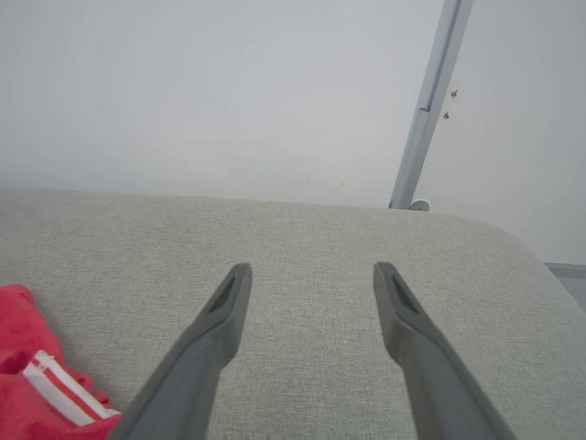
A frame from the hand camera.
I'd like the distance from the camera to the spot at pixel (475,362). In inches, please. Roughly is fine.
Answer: 9 inches from the camera.
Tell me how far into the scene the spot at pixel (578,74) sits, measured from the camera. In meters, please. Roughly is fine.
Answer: It's 0.48 meters away.
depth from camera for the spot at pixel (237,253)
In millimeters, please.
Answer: Roughly 316 millimeters from the viewpoint.
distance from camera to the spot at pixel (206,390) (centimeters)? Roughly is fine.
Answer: It's roughly 7 centimeters from the lens.
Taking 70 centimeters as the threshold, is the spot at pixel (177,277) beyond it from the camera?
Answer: No.
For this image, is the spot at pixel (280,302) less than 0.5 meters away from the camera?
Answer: Yes.
